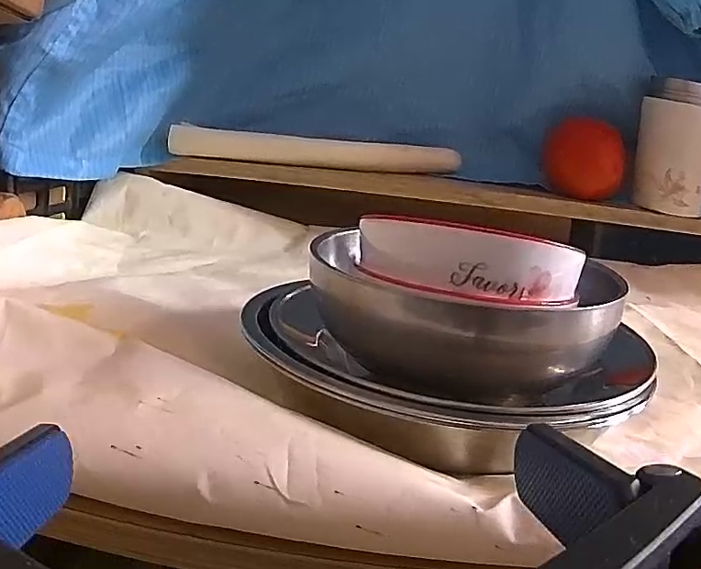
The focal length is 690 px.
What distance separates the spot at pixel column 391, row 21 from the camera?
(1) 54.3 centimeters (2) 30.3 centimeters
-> 1
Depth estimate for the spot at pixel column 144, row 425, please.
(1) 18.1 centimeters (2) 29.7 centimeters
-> 1
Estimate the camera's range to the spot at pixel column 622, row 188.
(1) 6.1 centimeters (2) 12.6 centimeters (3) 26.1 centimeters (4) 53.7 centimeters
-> 4
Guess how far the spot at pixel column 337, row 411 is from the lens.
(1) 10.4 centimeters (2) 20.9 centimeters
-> 2
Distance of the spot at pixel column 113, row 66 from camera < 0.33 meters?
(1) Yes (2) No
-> 2
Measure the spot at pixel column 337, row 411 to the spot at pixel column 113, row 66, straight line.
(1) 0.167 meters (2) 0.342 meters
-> 2
